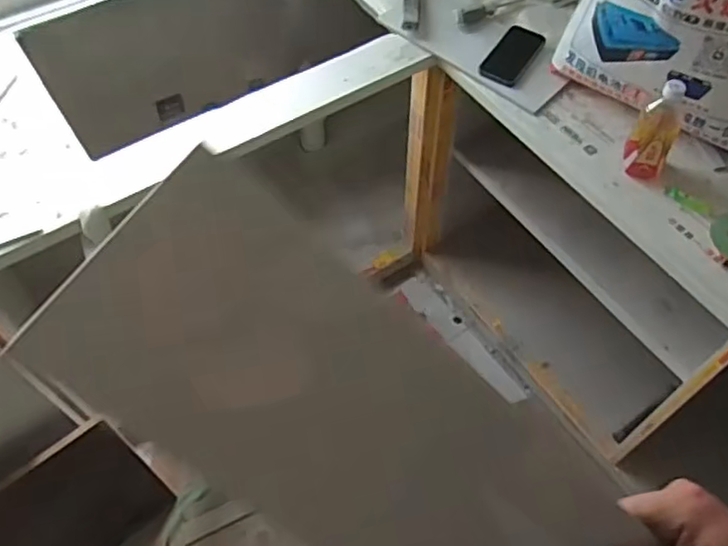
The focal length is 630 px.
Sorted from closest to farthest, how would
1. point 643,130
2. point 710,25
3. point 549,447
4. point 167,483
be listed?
point 710,25 < point 643,130 < point 167,483 < point 549,447

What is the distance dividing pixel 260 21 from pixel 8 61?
0.649 meters

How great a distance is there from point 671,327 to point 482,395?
0.651 metres

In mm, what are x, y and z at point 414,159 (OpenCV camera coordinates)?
(134, -294, 1614)

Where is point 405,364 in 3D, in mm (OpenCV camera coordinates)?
(107, 228, 1604)

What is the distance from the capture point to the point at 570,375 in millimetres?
1696

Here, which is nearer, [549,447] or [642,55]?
[642,55]

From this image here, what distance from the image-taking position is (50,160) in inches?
44.35

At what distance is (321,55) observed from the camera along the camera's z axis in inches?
68.89

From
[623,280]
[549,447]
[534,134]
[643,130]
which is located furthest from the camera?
[549,447]

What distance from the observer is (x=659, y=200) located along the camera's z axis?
102.9 cm

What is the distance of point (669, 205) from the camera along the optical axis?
3.351ft

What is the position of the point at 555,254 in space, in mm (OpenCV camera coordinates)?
(451, -43, 1448)

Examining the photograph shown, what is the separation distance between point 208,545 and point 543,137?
121.4cm

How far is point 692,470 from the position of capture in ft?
4.460

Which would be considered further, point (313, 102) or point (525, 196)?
point (525, 196)

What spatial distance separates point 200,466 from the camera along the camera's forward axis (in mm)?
1608

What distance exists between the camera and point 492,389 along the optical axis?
6.048 ft

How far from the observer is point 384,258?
6.276ft

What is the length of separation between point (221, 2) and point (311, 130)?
1.537 feet

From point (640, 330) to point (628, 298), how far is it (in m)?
0.074

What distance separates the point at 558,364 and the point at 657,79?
91.1 centimetres

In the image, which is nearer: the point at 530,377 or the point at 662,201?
the point at 662,201
